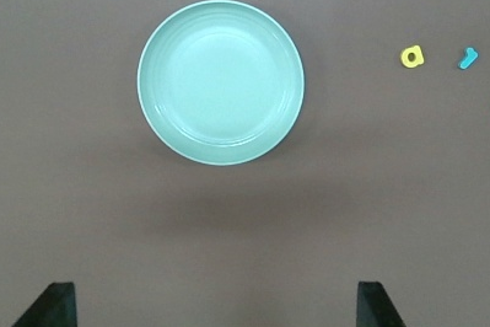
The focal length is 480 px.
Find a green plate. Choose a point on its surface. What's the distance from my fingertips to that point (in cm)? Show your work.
Where the fingertips would meet: pixel (218, 292), depth: about 16.4 cm
Green plate: pixel (221, 84), depth: about 58.7 cm
Ahead = object depth - fingertip depth = 58.7 - 16.4 = 42.3 cm
Right of the fingertips: about -2.2 cm
Down from the fingertips: about -9.7 cm
Distance = sqrt(ahead^2 + right^2 + down^2) = sqrt(42.3^2 + (-2.2)^2 + (-9.7)^2) = 43.5 cm
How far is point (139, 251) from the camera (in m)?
0.638
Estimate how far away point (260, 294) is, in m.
0.649
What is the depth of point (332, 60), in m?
0.586
